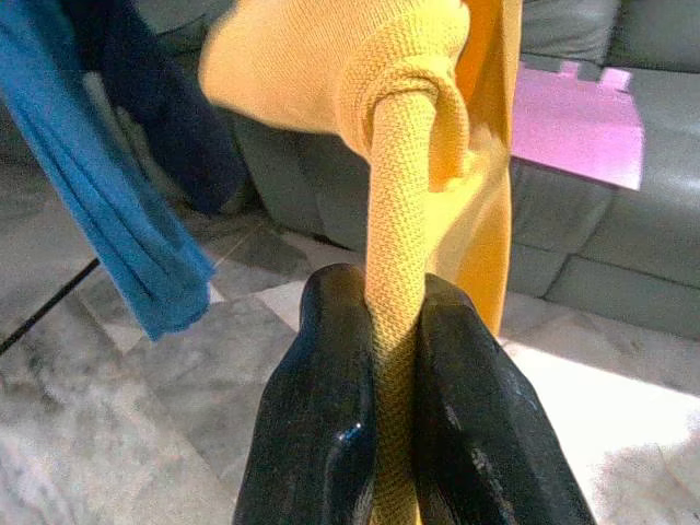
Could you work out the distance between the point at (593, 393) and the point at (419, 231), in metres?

~0.967 meters

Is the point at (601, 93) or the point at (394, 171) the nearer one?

the point at (394, 171)

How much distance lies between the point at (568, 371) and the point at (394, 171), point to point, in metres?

~0.969 meters

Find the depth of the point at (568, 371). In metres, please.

~0.903 meters

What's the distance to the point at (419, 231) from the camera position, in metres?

~0.072 meters

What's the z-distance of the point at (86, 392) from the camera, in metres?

~0.894 meters

